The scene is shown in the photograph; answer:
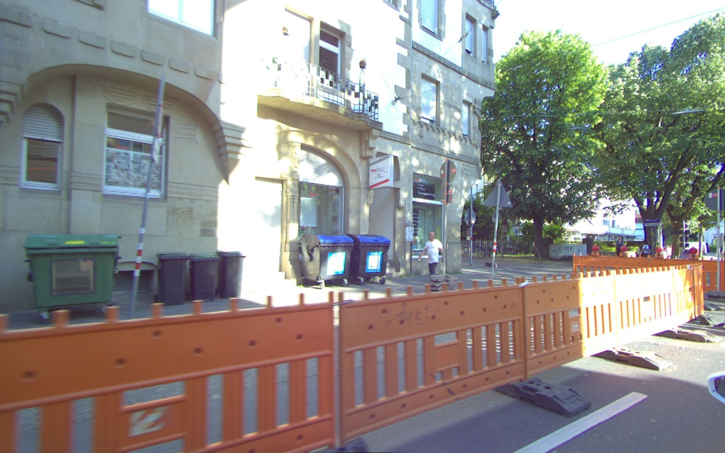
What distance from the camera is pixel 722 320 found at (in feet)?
21.9

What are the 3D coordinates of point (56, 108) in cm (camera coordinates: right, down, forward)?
(-607, -227, 731)

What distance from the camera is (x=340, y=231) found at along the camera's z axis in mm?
12421

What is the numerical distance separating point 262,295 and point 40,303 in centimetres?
406

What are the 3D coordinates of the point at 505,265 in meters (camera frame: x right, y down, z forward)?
(7.60, 1.89, 20.14)

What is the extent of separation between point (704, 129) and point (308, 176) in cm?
2725

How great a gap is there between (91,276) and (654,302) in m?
9.36

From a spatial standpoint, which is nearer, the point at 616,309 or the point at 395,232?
the point at 616,309

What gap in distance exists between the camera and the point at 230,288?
8.56 metres

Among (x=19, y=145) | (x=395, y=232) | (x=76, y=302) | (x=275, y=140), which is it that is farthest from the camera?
(x=395, y=232)

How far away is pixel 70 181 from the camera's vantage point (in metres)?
7.30

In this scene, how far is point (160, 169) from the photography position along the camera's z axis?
28.4 ft

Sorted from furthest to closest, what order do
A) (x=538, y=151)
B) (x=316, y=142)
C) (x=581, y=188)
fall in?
1. (x=581, y=188)
2. (x=538, y=151)
3. (x=316, y=142)

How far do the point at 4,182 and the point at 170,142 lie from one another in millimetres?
2946

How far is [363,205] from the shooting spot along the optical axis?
12.4m

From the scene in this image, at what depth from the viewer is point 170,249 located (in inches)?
333

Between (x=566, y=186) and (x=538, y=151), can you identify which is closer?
(x=538, y=151)

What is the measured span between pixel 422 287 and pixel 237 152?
608 centimetres

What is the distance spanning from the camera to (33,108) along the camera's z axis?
7.26m

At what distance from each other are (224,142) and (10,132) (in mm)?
3758

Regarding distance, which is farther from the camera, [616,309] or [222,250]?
[222,250]

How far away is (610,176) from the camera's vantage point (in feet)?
95.2

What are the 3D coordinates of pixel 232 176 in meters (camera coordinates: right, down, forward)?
(-3.32, -1.27, 9.26)
